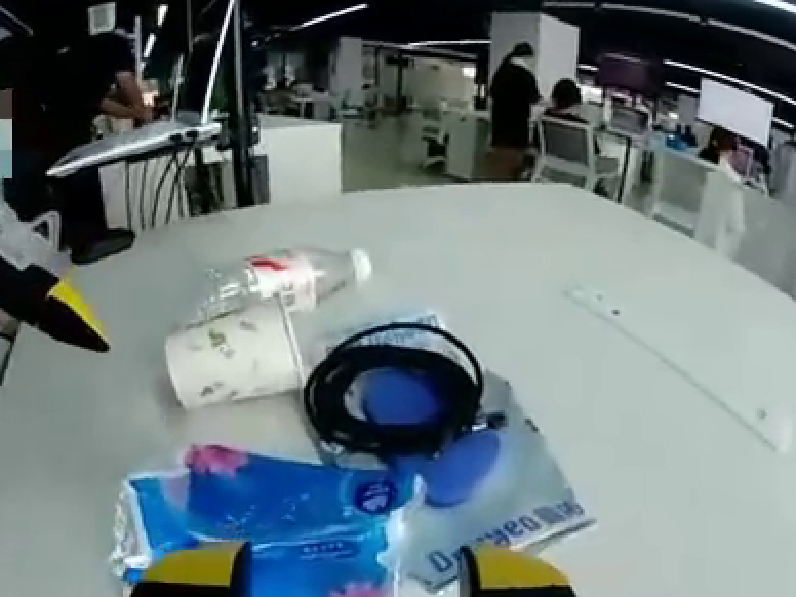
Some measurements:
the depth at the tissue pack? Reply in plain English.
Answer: Maybe 16.7 cm.
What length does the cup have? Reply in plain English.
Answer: Estimated 8.1 cm.
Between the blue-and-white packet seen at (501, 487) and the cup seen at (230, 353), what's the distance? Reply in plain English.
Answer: They're about 17.7 cm apart.
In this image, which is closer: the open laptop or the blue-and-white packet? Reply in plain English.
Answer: The blue-and-white packet, it seems.
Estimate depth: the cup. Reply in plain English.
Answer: 25.7 cm, roughly.
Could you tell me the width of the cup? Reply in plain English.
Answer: About 5.3 cm across.
